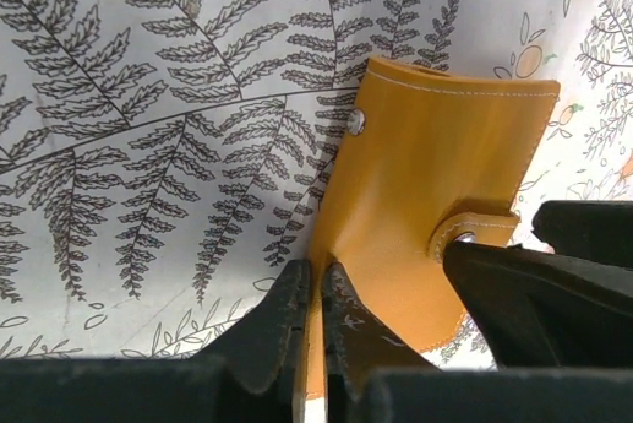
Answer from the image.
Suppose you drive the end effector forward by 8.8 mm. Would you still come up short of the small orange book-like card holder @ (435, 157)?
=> Yes
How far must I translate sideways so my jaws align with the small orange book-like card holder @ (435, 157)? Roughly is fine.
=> 3 cm to the right
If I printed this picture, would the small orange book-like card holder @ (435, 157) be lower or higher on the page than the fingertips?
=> Higher
